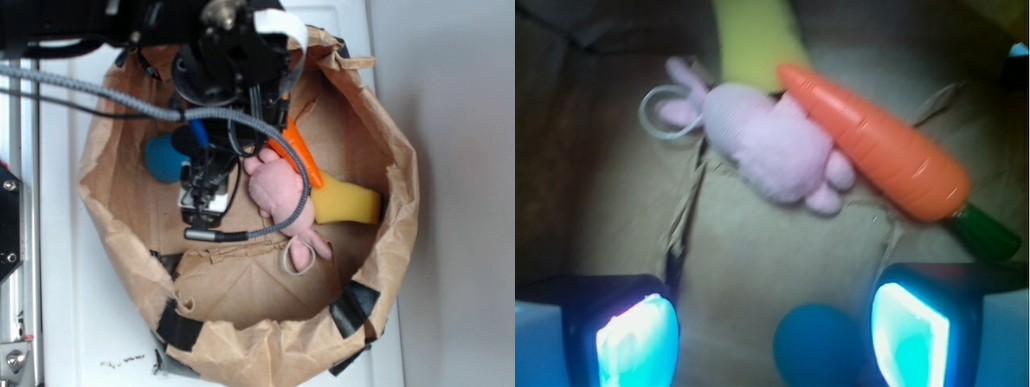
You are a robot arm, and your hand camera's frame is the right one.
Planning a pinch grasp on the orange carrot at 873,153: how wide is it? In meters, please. Approximately 0.024 m.
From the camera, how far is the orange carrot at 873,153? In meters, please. It's about 0.107 m away.
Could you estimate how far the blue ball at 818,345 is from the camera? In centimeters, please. It's about 11.1 cm away.
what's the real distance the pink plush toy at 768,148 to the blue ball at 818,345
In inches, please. approx 3.4 in
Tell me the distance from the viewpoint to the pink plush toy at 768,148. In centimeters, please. I'd estimate 11.2 cm.
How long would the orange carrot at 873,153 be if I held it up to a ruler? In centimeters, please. Roughly 9.5 cm.
